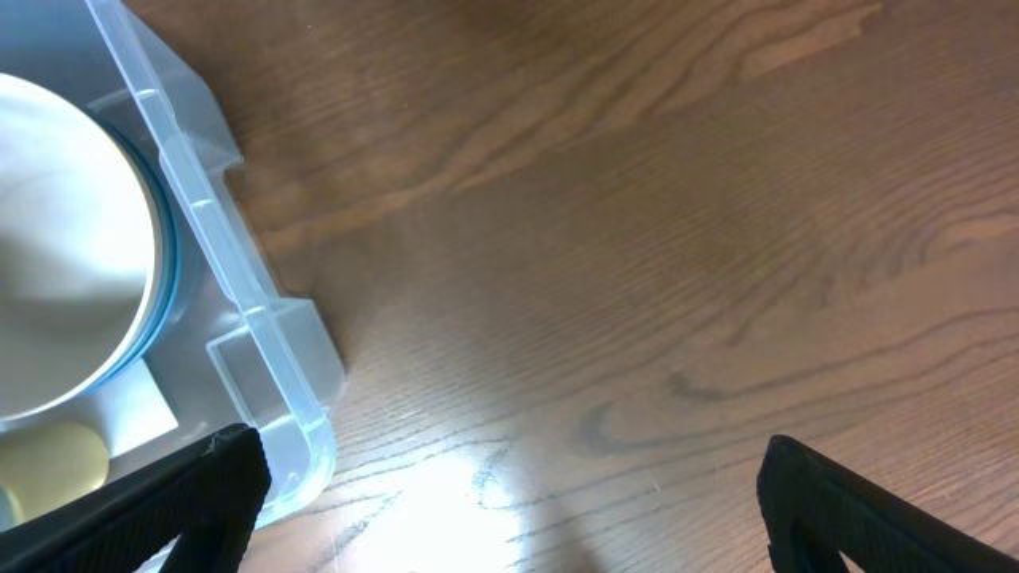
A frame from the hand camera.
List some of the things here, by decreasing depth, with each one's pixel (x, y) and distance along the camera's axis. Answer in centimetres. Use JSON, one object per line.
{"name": "white bowl", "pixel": [81, 245], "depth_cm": 30.8}
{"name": "beige cup", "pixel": [45, 468], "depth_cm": 29.2}
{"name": "blue bowl", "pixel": [167, 290], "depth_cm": 26.7}

